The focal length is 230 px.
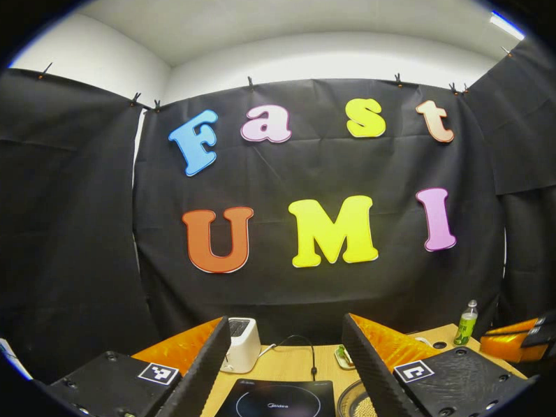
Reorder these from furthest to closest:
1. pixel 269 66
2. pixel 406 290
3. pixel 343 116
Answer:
1. pixel 269 66
2. pixel 343 116
3. pixel 406 290

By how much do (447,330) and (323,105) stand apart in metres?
1.16

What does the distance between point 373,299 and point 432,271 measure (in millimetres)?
275

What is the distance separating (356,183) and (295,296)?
1.760 ft

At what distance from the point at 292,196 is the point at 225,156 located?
1.121 feet

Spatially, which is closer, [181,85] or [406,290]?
[406,290]

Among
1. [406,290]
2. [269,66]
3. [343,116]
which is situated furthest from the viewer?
[269,66]

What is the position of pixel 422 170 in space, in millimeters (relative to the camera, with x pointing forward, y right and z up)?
(783, 600, 194)

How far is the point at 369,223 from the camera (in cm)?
77.5

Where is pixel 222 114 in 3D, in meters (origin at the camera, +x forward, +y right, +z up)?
(0.925, -0.259, 0.492)

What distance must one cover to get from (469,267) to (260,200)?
37.33 inches

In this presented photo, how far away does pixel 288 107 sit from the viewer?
2.926 feet

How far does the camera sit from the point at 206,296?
2.608 feet

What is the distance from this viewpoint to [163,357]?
0.251 feet

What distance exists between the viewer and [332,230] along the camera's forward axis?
789 mm

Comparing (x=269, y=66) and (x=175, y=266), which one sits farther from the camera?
(x=269, y=66)

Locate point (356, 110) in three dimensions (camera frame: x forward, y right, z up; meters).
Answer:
(0.857, 0.339, 0.502)

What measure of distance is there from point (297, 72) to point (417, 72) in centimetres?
73.1

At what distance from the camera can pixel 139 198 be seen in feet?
2.88

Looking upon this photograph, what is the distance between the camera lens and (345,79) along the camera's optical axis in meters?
0.88

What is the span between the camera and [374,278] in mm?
726

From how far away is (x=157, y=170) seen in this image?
0.91 m

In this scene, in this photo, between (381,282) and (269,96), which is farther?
(269,96)
